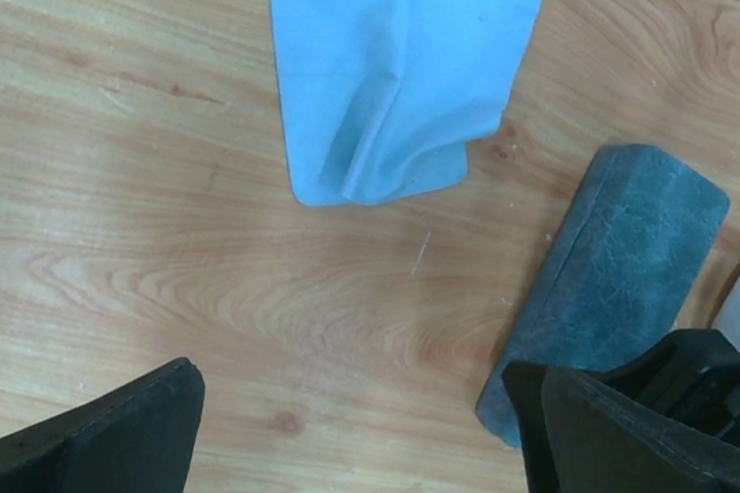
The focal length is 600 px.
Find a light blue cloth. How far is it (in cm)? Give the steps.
Location: (403, 28)
Opposite edges: (279, 80), (512, 80)
Span in the image = 512 - 279 = 233 px
Real span ~ 10.9 cm
Depth = focal length * real span / span in the image = 600 * 10.9 / 233 = 28.1 cm
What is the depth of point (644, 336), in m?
0.302
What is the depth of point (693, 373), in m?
0.180
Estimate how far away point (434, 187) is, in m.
0.285
